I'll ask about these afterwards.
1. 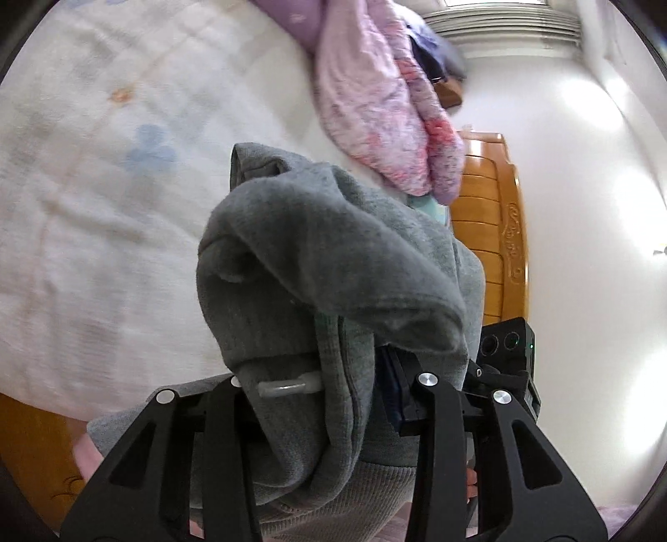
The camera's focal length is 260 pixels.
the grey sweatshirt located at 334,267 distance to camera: 6.8 cm.
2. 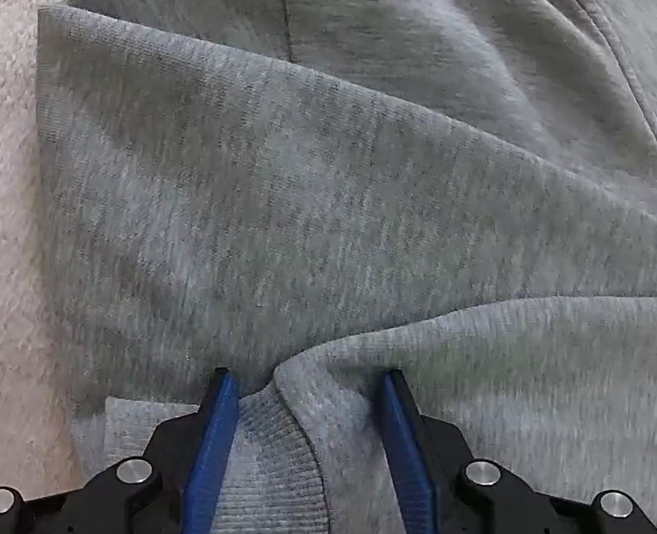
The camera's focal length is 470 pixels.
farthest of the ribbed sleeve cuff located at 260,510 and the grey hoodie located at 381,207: The grey hoodie.
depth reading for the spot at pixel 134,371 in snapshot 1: 25.4 cm.
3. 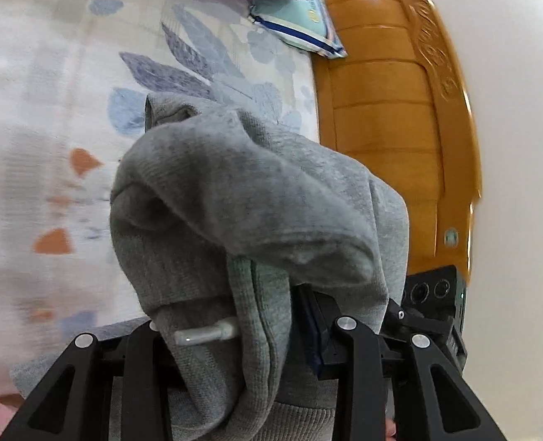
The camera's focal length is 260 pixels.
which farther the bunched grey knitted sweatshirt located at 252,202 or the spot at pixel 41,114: The spot at pixel 41,114.
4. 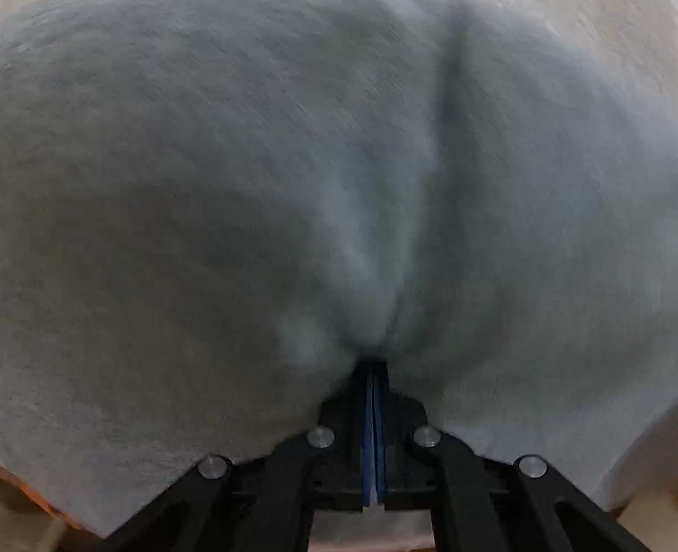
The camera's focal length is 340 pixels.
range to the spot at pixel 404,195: 9.0 cm.
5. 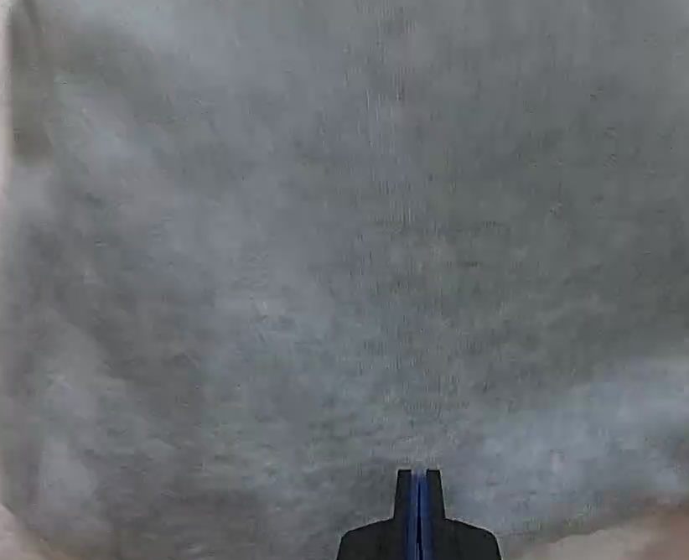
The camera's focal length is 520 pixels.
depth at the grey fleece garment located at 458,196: 12.5 cm.
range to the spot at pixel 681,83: 12.3 cm.
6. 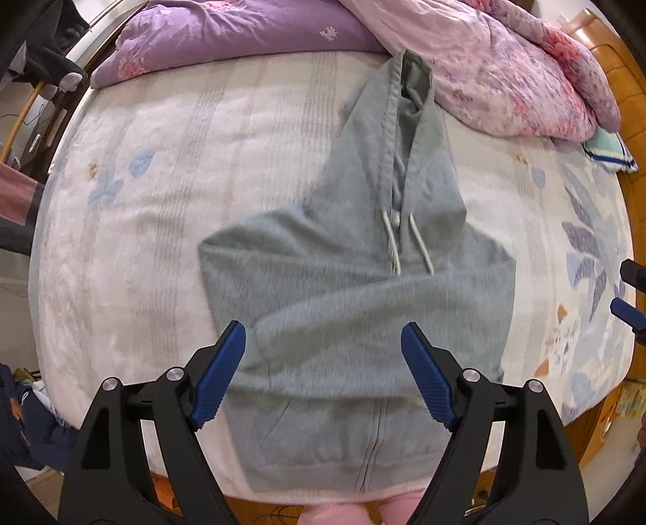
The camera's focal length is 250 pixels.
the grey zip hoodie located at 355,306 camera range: 33.2 cm.
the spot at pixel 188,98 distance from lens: 36.6 cm.
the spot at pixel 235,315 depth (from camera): 32.3 cm.
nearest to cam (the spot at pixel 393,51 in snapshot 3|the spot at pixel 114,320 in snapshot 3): The spot at pixel 114,320 in snapshot 3.
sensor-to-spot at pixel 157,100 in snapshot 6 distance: 36.2 cm.
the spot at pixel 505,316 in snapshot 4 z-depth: 10.2 cm.
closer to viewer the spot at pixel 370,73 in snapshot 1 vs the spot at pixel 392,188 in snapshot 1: The spot at pixel 370,73 in snapshot 1.
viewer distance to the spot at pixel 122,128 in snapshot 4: 7.5 cm.
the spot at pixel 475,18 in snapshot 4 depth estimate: 7.7 cm.
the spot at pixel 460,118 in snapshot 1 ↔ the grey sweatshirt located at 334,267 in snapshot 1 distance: 261.8 cm.
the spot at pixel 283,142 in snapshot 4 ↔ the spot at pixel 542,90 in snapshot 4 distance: 8.2 cm.
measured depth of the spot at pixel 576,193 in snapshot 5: 12.4 cm.
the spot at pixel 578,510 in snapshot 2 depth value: 6.9 cm.
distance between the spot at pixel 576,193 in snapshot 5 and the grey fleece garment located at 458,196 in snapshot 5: 3.2 cm.
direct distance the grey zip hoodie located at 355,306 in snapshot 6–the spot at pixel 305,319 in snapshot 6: 7.0 cm.
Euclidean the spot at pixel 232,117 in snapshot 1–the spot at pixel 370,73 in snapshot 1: 42.3 cm.
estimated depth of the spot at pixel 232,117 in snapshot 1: 38.5 cm.
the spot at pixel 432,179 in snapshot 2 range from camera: 12.6 cm.
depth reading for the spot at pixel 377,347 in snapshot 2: 11.8 cm.
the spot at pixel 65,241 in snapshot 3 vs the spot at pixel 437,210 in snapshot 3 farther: The spot at pixel 437,210 in snapshot 3.
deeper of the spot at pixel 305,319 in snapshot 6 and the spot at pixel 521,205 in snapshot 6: The spot at pixel 521,205 in snapshot 6.
